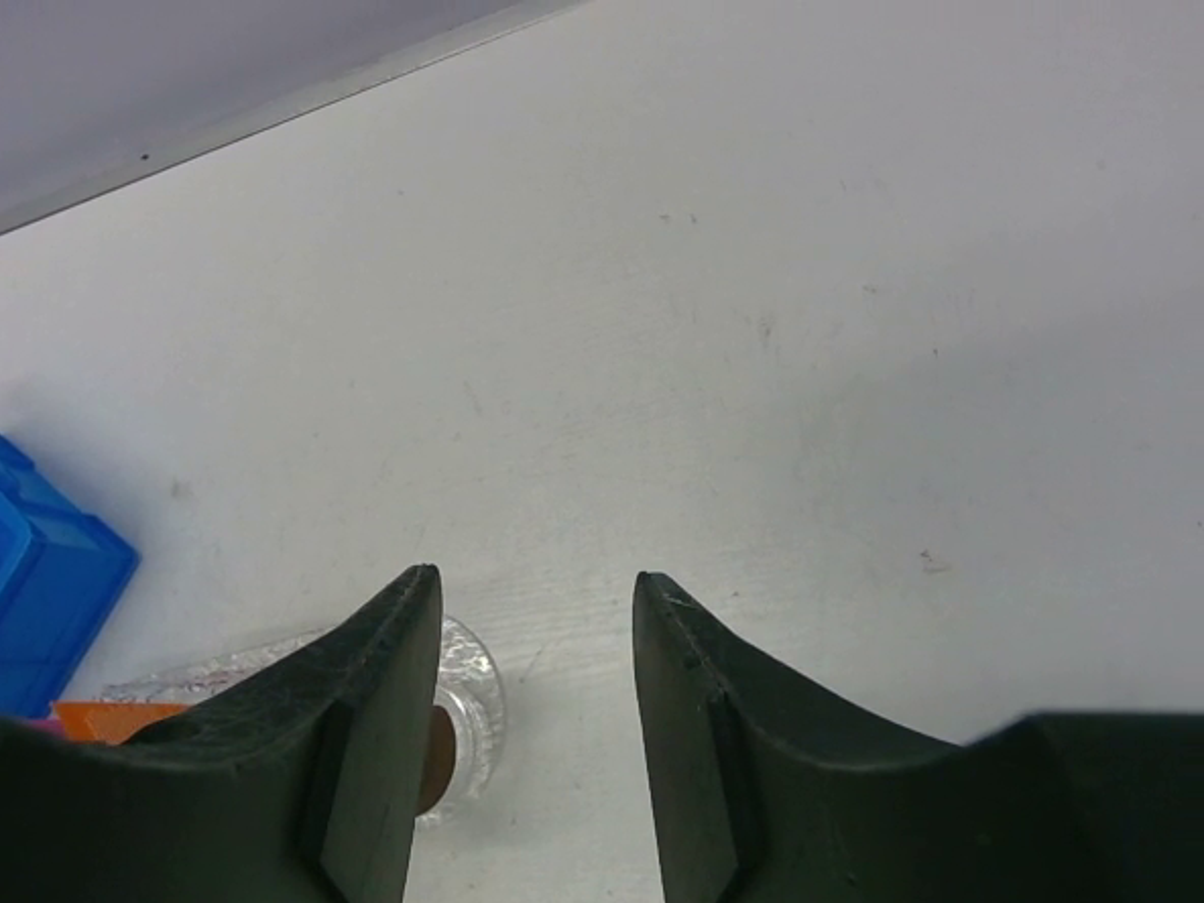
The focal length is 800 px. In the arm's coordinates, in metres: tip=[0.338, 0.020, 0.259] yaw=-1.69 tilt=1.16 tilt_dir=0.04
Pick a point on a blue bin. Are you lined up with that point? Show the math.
Blue bin: pixel (13, 578)
Going straight down, the gripper lands at: (729, 656)
Offset right in the picture ≈ -0.386 m
Offset up in the picture ≈ 0.045 m
Picture right, in the arm's axes = (cos(yaw), sin(yaw)) = (cos(-1.69), sin(-1.69)) = (-0.119, -0.993)
Picture up, in the arm's axes = (-sin(yaw), cos(yaw)) = (0.993, -0.119)
Move = offset right × picture right + offset up × picture up = -0.386 × (-0.119, -0.993) + 0.045 × (0.993, -0.119) = (0.091, 0.378) m
New position = tip + move = (0.338, 0.020) + (0.091, 0.378) = (0.429, 0.398) m
Distance to move = √(0.091² + 0.378²) = 0.389 m
Lined up (within 0.02 m)? 0.389 ≥ 0.02, so no
